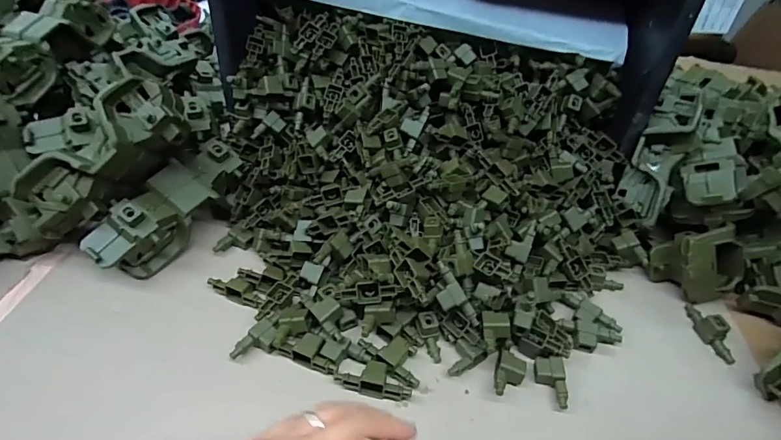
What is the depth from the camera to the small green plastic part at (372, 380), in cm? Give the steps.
Edges: (333, 375), (411, 396)
Actual size across the line of sight ~ 7.2 cm
Size in the image = sqrt((411 - 333)**2 + (396 - 375)**2) = 81 px
Focal length ~ 440 px
Distance from the camera = focal length * actual size / size in the image = 440 * 7.2 / 81 = 39.1 cm
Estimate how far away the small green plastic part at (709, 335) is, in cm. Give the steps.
Edges: (686, 304), (735, 361)
Actual size across the line of sight ~ 7.8 cm
Size in the image = sqrt((735 - 686)**2 + (361 - 304)**2) = 75 px
Distance from the camera = focal length * actual size / size in the image = 440 * 7.8 / 75 = 45.8 cm
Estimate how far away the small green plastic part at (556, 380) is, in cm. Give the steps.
Edges: (554, 356), (560, 409)
Actual size across the line of sight ~ 4.9 cm
Size in the image = sqrt((560 - 554)**2 + (409 - 356)**2) = 53 px
Distance from the camera = focal length * actual size / size in the image = 440 * 4.9 / 53 = 40.7 cm
